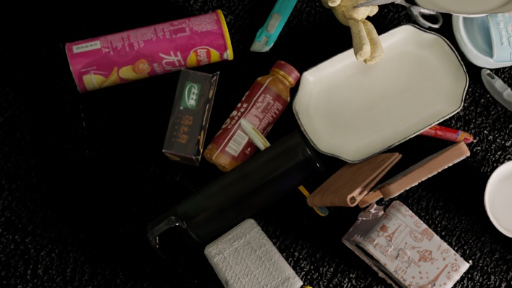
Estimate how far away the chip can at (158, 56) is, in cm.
91.3
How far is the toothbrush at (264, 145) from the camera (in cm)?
92.9
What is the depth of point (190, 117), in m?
0.861
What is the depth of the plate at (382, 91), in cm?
97.9
